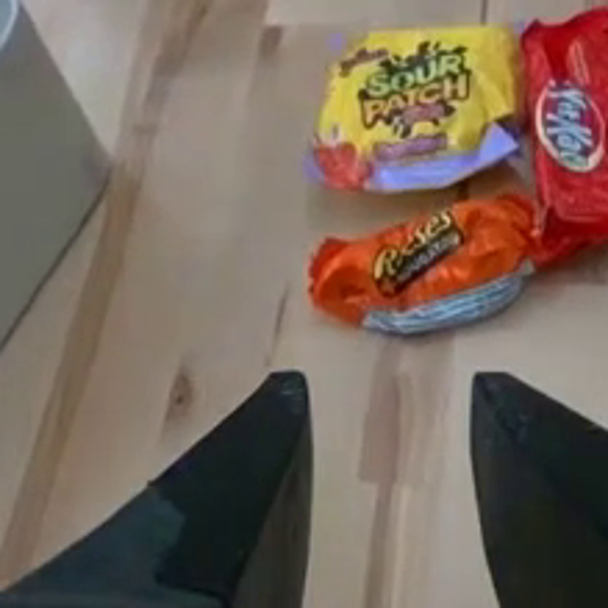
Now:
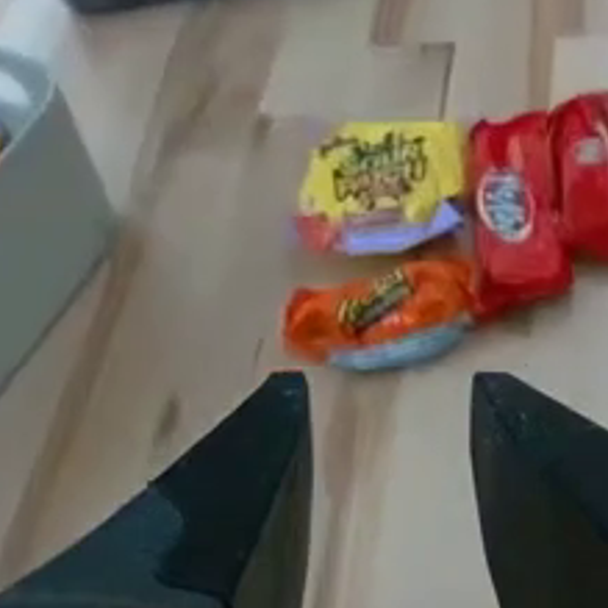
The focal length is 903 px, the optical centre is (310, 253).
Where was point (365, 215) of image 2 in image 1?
[399, 144]
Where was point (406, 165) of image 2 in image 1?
[446, 81]
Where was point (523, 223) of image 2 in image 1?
[592, 148]
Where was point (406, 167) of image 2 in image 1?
[446, 84]
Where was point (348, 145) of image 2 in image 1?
[375, 60]
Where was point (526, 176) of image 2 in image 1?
[592, 89]
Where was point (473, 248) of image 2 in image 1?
[533, 181]
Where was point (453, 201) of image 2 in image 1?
[505, 123]
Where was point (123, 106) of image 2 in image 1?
[109, 23]
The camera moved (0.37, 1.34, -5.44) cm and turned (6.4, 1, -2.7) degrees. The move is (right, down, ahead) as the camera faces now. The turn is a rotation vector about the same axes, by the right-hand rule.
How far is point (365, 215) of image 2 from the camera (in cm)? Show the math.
In image 1: (399, 144)
Lens distortion: small
Corrected for the turn = (399, 144) rotated by (-6.4, -1, 2.7) degrees = (385, 249)
Parallax in y = 249 − 215 = 34 px
Pixels from centre = 249 − 253 = -4 px
Depth = (focal length × move down − pixels from centre × move ahead) / parallax = (903 × 1.34 − (-4) × (-5.44)) / 34 = (1210.02 − 21.76) / 34 = 1188.26 / 34 = 34.9 cm
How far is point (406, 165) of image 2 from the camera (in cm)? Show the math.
In image 1: (446, 81)
Lens distortion: small
Corrected for the turn = (446, 81) rotated by (-6.4, -1, 2.7) degrees = (434, 190)
Parallax in x = 434 − 406 = 28 px
Pixels from centre = 434 − 310 = 124 px
Depth = (focal length × move right − pixels from centre × move ahead) / parallax = (903 × 0.37 − 124 × (-5.44)) / 28 = (334.11 − (-674.56)) / 28 = 1008.67 / 28 = 36.0 cm
